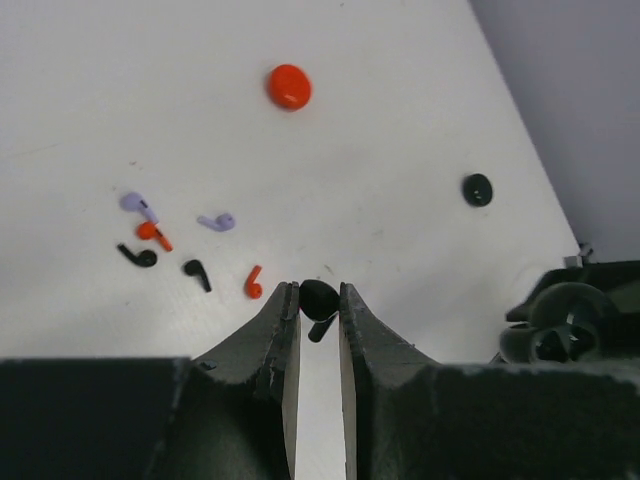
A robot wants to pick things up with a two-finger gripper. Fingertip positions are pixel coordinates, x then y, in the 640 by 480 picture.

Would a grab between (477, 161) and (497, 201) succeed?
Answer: No

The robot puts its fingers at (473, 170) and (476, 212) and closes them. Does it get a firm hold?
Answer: Yes

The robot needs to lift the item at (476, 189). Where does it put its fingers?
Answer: [[468, 169], [482, 213]]

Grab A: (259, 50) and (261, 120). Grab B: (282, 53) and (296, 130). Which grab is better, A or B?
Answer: B

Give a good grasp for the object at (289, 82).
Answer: [[262, 66], [310, 113]]

